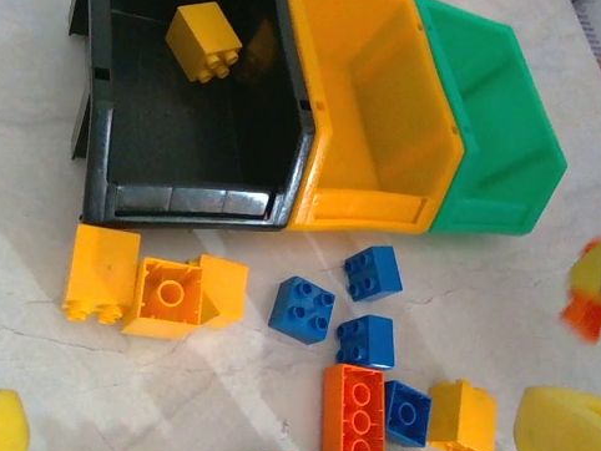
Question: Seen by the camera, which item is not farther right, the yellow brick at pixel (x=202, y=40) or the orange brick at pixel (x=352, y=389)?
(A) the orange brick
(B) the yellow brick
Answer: (B)

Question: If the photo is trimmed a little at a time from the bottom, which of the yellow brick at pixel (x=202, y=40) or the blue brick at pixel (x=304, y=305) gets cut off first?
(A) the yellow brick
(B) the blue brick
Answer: (B)

